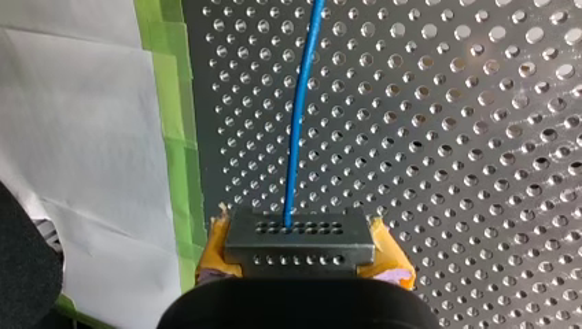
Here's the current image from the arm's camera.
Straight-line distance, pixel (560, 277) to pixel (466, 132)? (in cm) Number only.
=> 13.0
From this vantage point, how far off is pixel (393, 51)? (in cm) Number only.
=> 28.0
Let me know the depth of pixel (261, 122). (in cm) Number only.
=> 35.0
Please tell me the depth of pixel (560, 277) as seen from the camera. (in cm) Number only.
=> 30.0
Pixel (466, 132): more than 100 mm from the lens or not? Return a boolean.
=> True
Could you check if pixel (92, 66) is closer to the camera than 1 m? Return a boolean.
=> True
